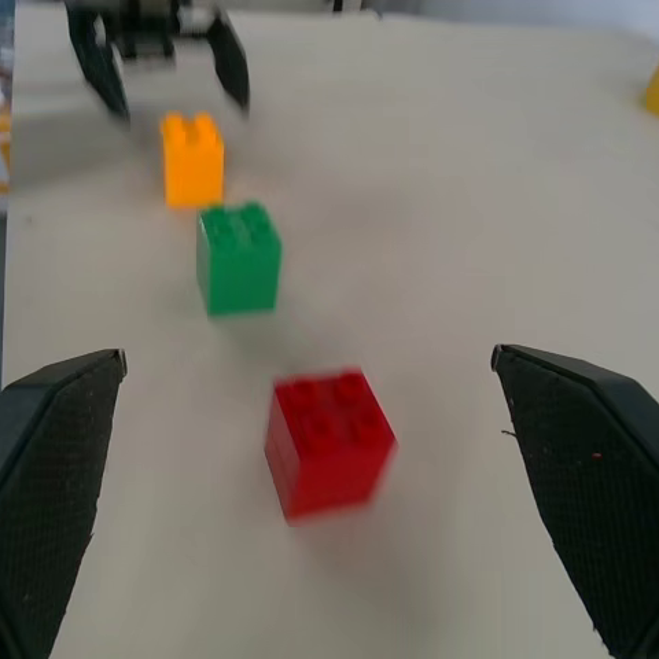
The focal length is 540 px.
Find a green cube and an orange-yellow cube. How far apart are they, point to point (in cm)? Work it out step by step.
Green cube: at (239, 258), depth ≈ 22.3 cm
Orange-yellow cube: at (191, 157), depth ≈ 28.3 cm
Gap in the image plane ≈ 6.8 cm
Depth gap = 28.3 - 22.3 = 6.0 cm
Total distance = √(gap in the image plane² + depth gap²) = √(6.8² + 6.0²) = 9.1 cm
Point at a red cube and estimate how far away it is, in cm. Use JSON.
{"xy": [328, 442], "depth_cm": 15.3}
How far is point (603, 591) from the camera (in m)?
0.07
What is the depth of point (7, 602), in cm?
6.0
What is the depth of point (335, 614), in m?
0.16
